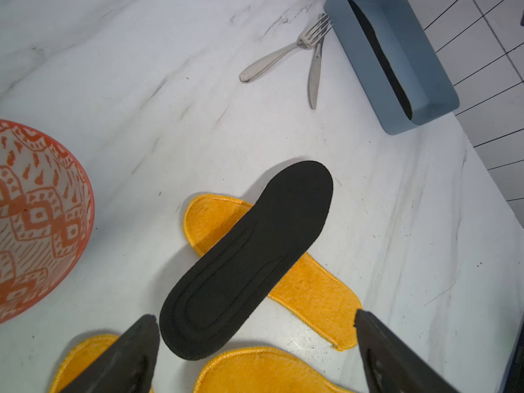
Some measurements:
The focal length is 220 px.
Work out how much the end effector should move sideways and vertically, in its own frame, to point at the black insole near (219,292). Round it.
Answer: 3 cm to the left; 8 cm down
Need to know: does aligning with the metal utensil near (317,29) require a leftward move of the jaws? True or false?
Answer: false
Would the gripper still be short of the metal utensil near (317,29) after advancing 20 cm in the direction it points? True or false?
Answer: true
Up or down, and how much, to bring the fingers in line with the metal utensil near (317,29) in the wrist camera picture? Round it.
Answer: 15 cm up
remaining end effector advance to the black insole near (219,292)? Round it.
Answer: 8 cm
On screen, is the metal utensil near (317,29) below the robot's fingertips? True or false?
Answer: false
